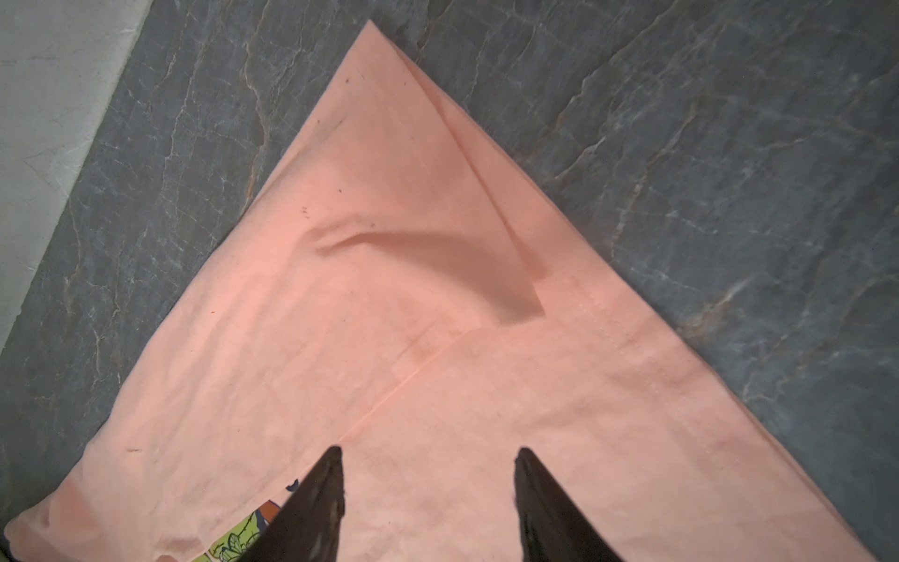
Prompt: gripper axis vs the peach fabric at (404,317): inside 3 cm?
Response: Yes.

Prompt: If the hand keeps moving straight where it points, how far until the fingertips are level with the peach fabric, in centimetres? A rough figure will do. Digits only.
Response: 9

